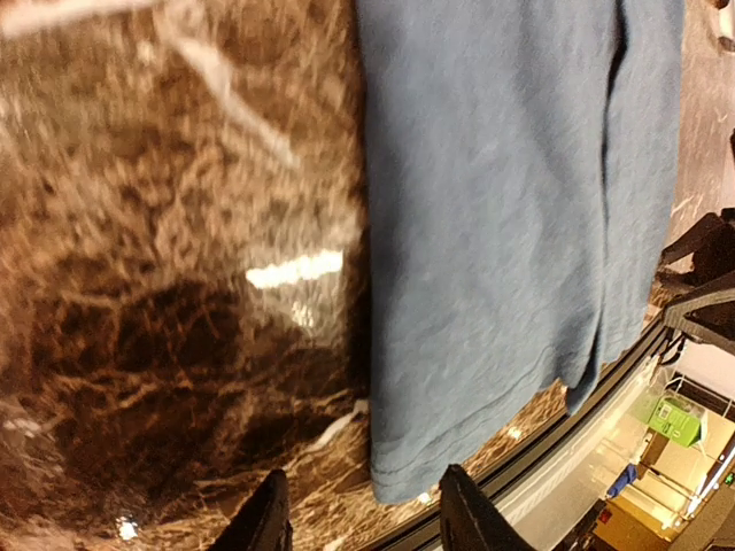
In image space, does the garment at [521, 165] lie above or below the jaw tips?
In the 2D image, the garment at [521, 165] is above the jaw tips.
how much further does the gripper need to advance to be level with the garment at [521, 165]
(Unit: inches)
Around 1.8 in forward.
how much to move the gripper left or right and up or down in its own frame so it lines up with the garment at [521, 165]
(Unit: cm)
It's 4.5 cm to the right and 7.4 cm up.
